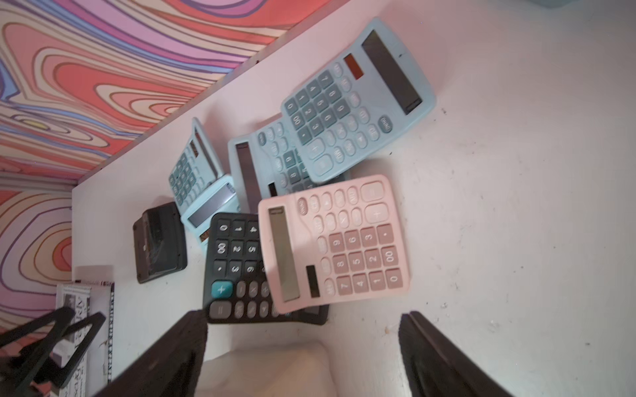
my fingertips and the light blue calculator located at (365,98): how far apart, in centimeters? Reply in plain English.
Distance from the claw tips to the light blue calculator located at (365,98) is estimated at 22.4 centimeters.

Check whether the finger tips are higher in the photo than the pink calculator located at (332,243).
No.

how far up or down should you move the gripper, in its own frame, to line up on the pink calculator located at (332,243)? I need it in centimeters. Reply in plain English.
In the end effector's frame, the vertical correction needed to align with the pink calculator located at (332,243) is 6.0 centimeters down.

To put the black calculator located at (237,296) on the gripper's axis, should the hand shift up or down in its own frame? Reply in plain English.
To aim directly at the black calculator located at (237,296), the end effector must shift, in its own frame, down.

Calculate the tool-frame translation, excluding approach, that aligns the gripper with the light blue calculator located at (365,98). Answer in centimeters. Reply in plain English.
In the gripper's own frame, pointing the fingers straight at the light blue calculator located at (365,98) calls for a shift of 6.2 centimeters right and 7.0 centimeters up.

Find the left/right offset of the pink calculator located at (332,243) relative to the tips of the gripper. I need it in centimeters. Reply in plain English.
The left/right displacement of the pink calculator located at (332,243) relative to the tool tip is 2.5 centimeters right.

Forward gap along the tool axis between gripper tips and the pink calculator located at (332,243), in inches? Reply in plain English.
The gripper's remaining advance to be level with the pink calculator located at (332,243) is 5.2 inches.

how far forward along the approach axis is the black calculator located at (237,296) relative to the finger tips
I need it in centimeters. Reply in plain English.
To be level with the black calculator located at (237,296), the gripper must still advance 11.9 centimeters.

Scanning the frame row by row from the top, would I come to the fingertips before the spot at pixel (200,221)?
No.

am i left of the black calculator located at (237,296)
No.

